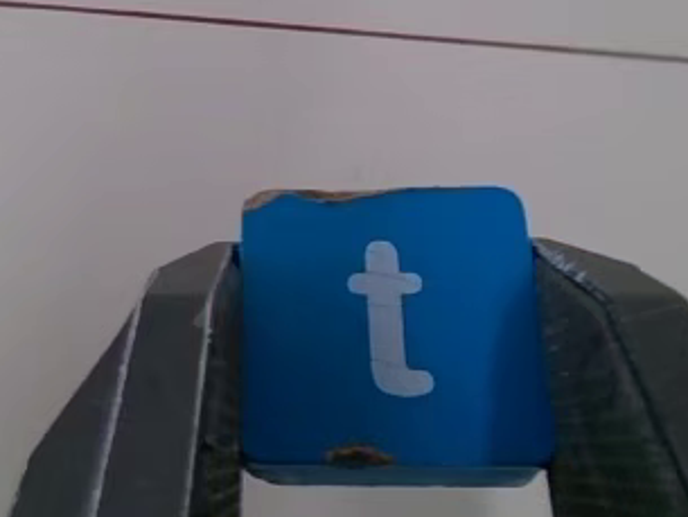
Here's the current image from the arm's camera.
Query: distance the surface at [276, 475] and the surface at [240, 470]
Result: 0.3 in
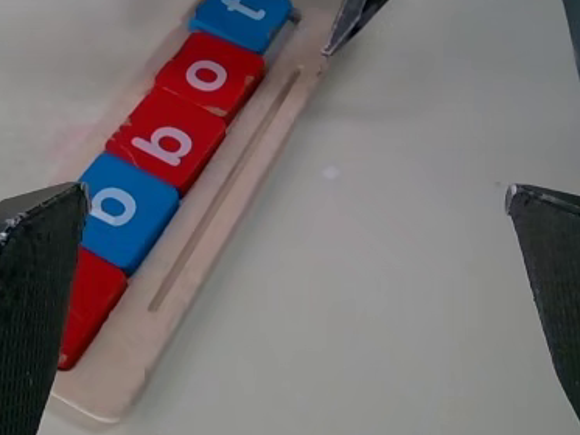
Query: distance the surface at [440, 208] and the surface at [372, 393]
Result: 2.6 in
